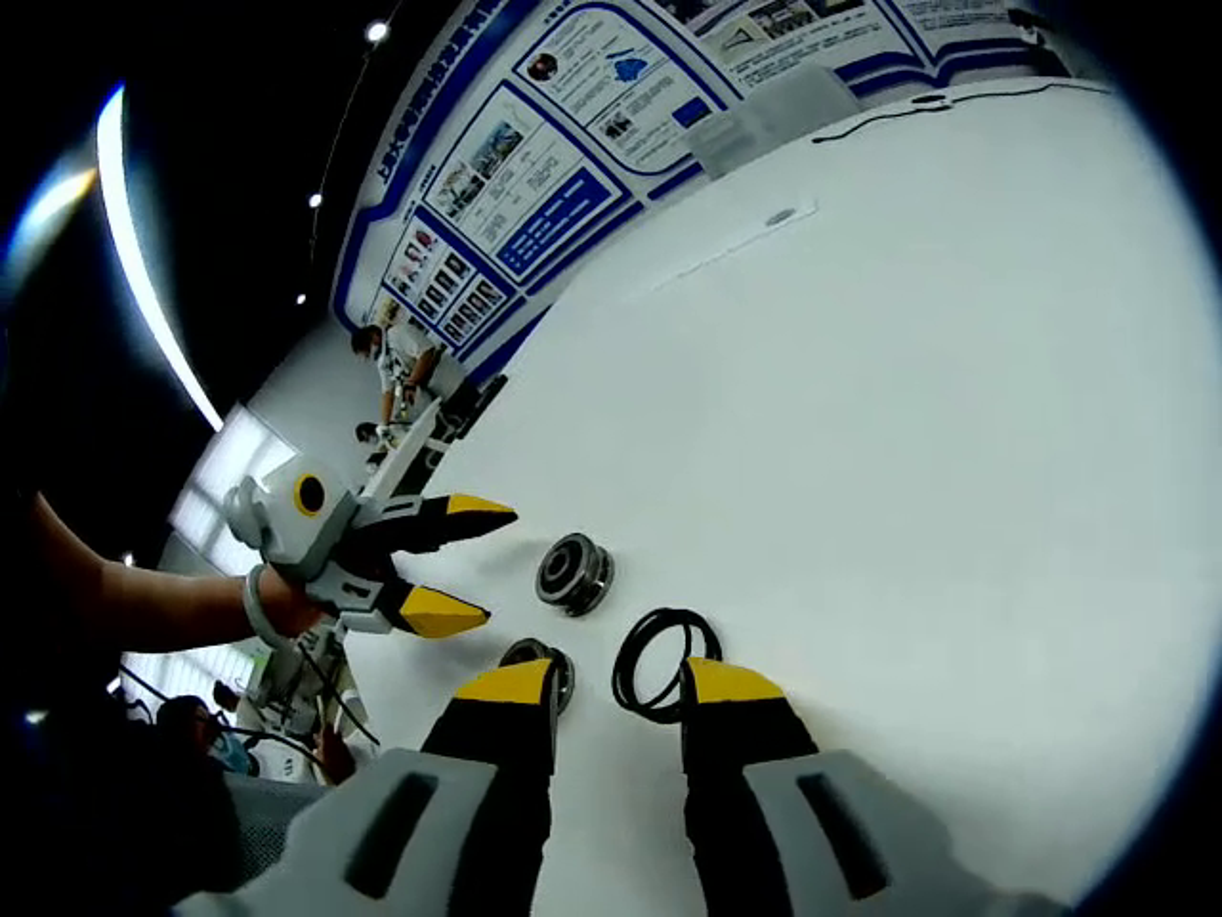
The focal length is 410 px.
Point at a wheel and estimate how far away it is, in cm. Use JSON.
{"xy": [575, 575], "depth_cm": 19.0}
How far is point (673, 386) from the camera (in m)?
0.280
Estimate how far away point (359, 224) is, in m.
2.414
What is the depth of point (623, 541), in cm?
21.3
